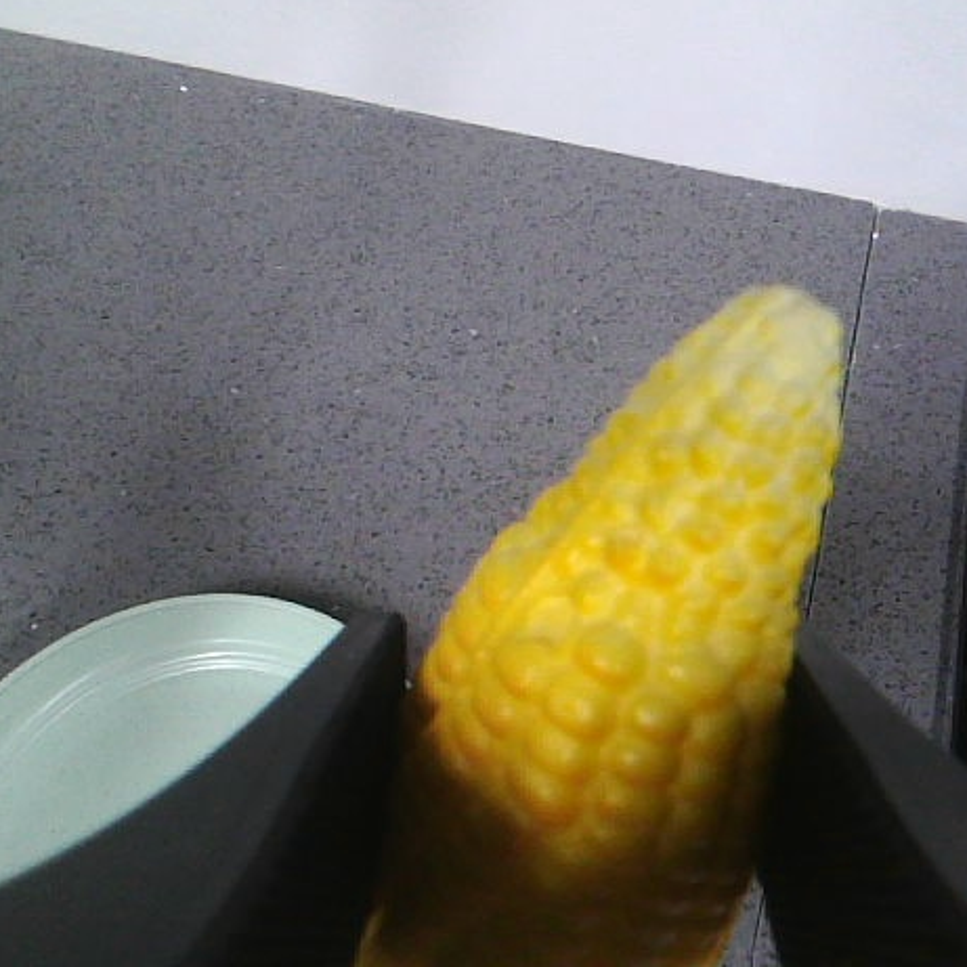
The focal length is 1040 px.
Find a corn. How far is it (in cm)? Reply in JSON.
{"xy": [598, 693], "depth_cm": 9.6}
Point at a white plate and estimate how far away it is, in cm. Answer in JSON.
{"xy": [124, 703], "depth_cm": 40.1}
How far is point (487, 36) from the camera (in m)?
0.547
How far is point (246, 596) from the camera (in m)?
0.409
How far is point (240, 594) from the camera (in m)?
0.436
